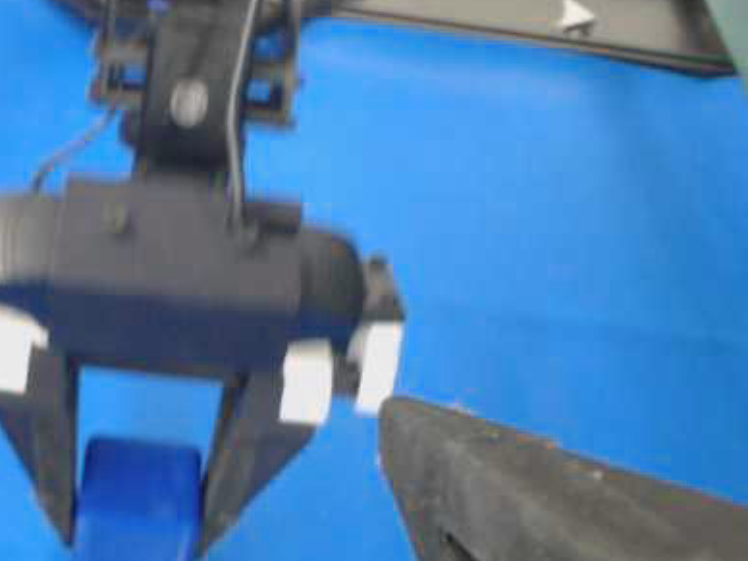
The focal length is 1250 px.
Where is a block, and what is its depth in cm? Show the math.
Position in the image: (135, 511)
Opposite edges: (77, 507), (201, 525)
Apparent span = sqrt((201 - 77)^2 + (525 - 507)^2) = 125 px
Physical span: about 3.8 cm
Distance from the camera = focal length * physical span / apparent span = 1250 * 3.8 / 125 = 38.0 cm
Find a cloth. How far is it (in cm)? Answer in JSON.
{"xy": [558, 241], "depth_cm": 63.3}
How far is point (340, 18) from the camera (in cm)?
75.2
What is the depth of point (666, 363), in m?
0.582
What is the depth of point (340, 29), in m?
0.743
